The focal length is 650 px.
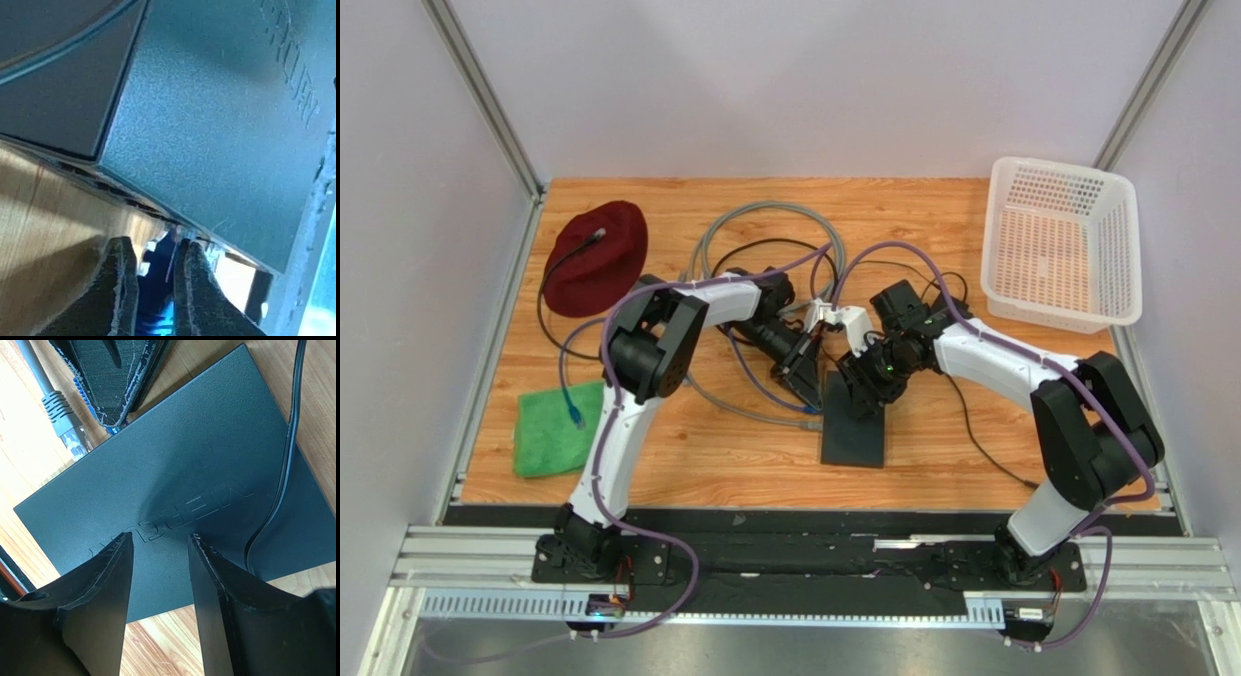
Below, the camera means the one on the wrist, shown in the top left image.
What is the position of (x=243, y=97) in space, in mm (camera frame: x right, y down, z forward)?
(15, -14, 132)

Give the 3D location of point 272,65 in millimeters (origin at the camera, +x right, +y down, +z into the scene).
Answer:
(23, -22, 143)

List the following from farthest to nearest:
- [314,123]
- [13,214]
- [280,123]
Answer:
[314,123]
[280,123]
[13,214]

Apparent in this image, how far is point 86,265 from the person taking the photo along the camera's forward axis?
14.4 centimetres

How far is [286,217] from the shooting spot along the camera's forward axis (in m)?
0.196

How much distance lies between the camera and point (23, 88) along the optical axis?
8.8 cm

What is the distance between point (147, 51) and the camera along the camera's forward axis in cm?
9.0

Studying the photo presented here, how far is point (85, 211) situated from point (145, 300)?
0.093 feet

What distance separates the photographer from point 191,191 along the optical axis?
11.8 cm

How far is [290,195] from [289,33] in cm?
6.1

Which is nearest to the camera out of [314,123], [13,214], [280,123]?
[13,214]

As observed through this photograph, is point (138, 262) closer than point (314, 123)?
Yes

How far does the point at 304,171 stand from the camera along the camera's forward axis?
0.669 ft

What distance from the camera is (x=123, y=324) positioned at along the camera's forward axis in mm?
96

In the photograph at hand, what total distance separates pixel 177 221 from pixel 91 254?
0.085 ft

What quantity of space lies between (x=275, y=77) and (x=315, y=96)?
45 mm

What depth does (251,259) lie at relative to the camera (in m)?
0.175

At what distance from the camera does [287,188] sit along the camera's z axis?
186mm

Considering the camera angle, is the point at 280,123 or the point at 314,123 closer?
the point at 280,123

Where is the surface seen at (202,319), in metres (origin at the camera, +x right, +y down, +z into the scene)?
(0.005, 0.022, 0.096)

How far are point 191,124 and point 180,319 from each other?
0.033 meters

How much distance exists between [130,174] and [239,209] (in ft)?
0.193
